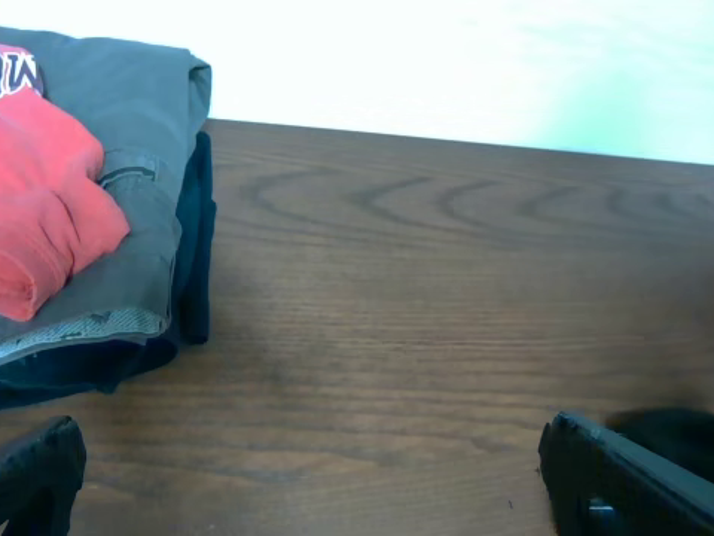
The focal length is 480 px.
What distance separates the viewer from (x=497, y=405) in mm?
400

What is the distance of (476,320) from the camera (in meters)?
0.443

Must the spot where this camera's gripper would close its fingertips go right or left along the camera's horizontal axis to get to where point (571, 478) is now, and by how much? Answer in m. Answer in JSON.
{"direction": "right", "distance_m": 0.048}

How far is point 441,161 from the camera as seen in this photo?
0.556 m

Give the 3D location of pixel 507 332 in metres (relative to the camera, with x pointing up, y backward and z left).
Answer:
(-0.058, -0.447, -0.134)

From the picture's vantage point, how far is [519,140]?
23.98 inches

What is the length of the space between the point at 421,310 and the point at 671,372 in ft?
0.835

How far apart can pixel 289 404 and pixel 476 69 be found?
0.382 meters

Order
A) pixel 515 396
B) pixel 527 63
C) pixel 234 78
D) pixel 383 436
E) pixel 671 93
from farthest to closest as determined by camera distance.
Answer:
pixel 671 93
pixel 527 63
pixel 234 78
pixel 515 396
pixel 383 436

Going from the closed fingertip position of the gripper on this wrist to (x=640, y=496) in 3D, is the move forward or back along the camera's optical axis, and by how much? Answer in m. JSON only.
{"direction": "back", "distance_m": 0.022}

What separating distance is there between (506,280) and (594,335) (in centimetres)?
9.6

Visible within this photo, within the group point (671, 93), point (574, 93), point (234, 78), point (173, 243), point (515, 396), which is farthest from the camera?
point (671, 93)

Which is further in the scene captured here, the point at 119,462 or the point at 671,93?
the point at 671,93

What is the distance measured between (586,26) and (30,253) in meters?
0.523

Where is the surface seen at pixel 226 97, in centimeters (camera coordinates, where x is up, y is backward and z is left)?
(16.7, -46.4, 12.8)

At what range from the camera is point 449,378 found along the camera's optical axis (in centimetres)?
40.0

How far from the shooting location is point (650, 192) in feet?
2.145

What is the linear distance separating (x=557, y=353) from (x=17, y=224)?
1.402ft

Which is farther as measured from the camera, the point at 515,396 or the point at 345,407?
the point at 515,396

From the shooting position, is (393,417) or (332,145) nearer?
(393,417)

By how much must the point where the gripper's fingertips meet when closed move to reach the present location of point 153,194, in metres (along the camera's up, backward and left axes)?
(0.079, -0.192, 0.116)

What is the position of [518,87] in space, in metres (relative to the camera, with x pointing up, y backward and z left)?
(0.195, -0.537, -0.173)

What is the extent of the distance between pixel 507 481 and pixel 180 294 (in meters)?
0.274

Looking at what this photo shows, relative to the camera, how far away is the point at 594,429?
8.6 centimetres

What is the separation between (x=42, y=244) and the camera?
0.761ft

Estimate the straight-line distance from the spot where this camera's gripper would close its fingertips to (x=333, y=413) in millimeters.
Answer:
268

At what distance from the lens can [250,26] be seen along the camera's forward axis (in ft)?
1.344
